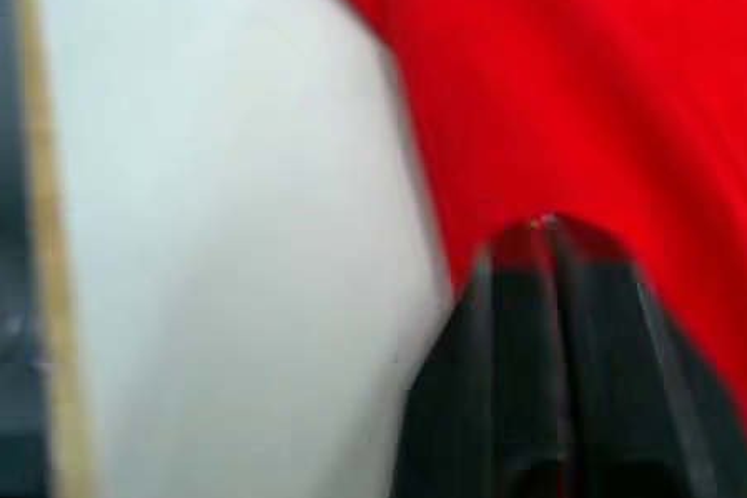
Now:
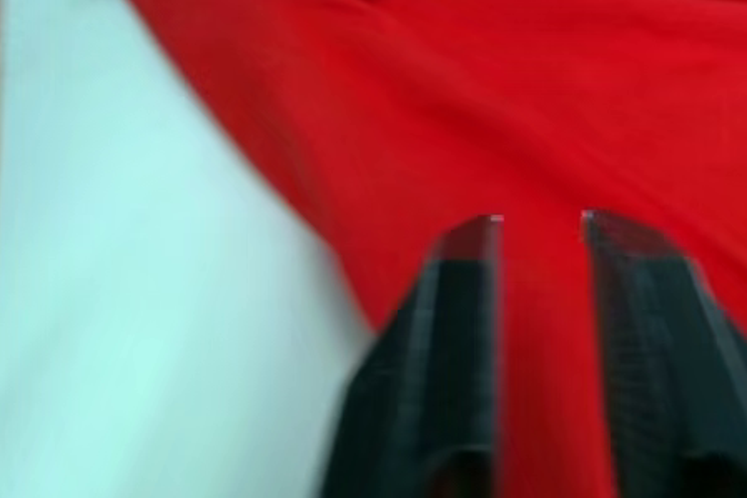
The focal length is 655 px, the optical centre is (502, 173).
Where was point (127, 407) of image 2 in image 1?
[298, 432]
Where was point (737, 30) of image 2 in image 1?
out of view
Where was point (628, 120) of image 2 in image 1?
out of view
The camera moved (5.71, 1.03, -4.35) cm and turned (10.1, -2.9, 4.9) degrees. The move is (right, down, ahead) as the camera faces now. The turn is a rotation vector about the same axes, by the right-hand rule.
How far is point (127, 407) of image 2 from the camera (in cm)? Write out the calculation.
Match in image 1: (298, 432)
Lens distortion: small
Without the rotation = (298, 432) rotated by (-10.1, 2.9, -4.9) degrees = (346, 589)
Shift in x = 346 - 127 = 219 px
Pixels from centre = 346 - 502 = -156 px
Depth = (focal length × move right - pixels from centre × move ahead) / shift = (655 × 5.71 - (-156) × (-4.35)) / 219 = (3740.05 - 678.6) / 219 = 3061.45 / 219 = 14.0 cm
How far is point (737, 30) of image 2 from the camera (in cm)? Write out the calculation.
Match in image 1: out of view, so can't triangulate
Depth by eye ≈ 24.6 cm
